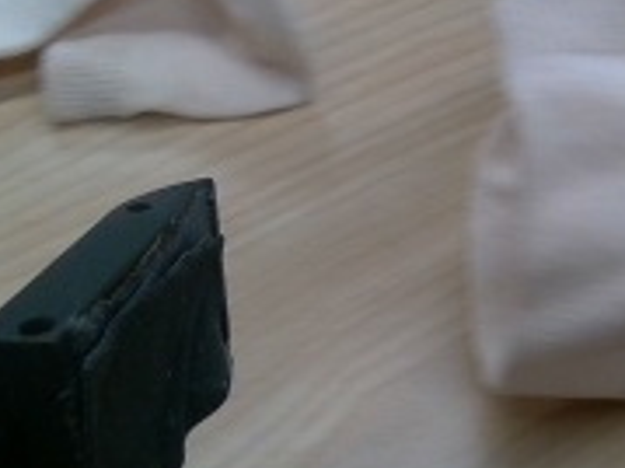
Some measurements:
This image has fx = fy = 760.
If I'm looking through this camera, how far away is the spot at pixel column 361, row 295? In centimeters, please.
14.9 cm.
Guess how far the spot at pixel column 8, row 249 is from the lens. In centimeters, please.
16.3 cm.
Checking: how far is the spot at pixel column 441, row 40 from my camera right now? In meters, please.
0.193 m.
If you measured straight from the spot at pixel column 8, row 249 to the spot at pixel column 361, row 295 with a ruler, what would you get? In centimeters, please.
7.1 cm.
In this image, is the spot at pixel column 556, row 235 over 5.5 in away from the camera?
No.
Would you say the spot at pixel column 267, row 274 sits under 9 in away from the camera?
Yes.
